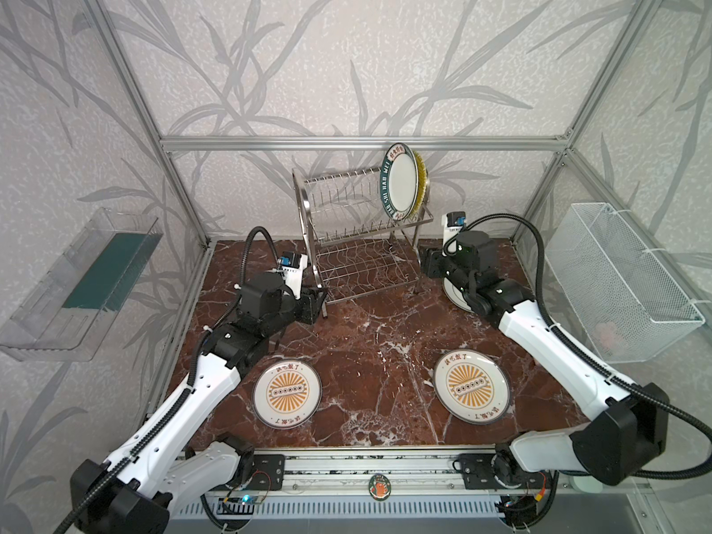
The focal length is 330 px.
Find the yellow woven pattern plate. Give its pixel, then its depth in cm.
(424, 188), 80.8 cm
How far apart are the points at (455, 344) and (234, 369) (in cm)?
68.2
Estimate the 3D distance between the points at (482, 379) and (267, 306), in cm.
65.7
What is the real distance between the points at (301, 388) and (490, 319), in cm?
53.4
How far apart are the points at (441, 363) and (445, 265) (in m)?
0.351
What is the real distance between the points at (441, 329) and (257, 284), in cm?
64.8
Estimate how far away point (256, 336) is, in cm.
56.4
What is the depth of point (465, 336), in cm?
98.5
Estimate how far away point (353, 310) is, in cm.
104.2
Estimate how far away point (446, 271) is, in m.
0.685
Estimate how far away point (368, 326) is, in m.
1.006
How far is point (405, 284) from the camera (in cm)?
104.3
